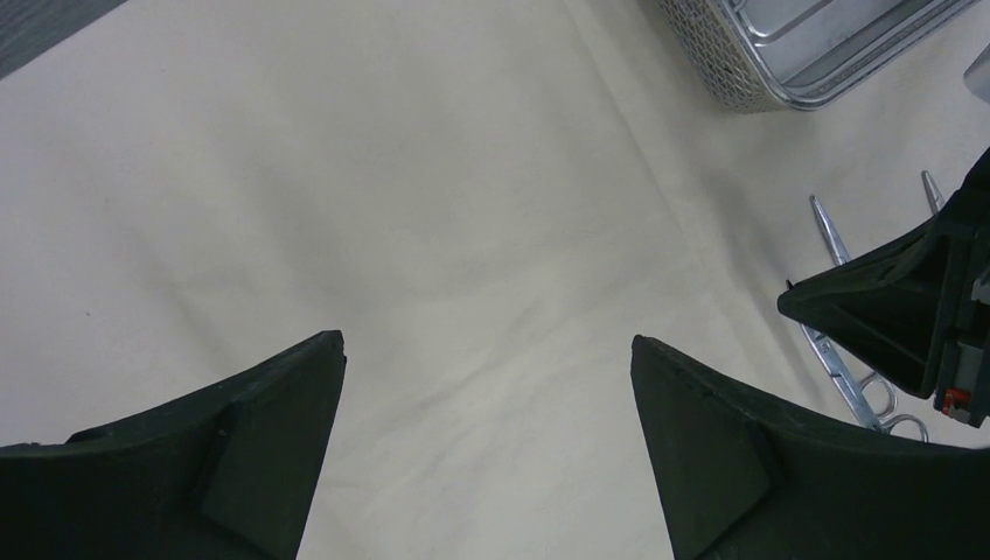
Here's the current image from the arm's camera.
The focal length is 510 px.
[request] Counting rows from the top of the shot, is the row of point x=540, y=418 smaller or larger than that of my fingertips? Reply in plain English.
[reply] The row number is larger for point x=540, y=418.
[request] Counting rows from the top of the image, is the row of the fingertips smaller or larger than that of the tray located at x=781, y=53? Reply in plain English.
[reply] The row number is larger for the fingertips.
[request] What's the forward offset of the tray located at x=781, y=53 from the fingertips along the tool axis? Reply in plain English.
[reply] The forward offset of the tray located at x=781, y=53 from the gripper's fingertips along the approach axis is 0.23 m.
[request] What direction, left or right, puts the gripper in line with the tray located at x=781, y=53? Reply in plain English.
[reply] Measured against the claw, the tray located at x=781, y=53 lies right.
